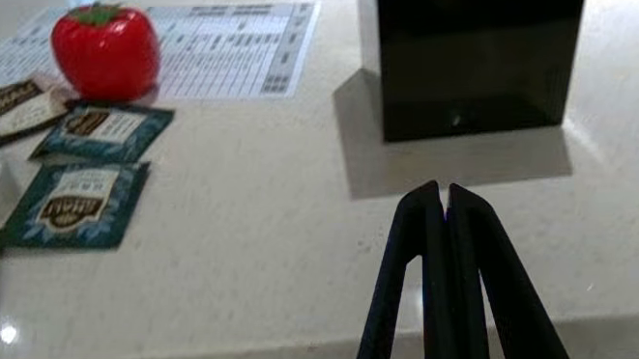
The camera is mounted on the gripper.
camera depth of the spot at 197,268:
37.1 cm.
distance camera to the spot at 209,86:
55.3 cm.
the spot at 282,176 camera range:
43.7 cm.
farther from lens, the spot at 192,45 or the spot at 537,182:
The spot at 192,45.
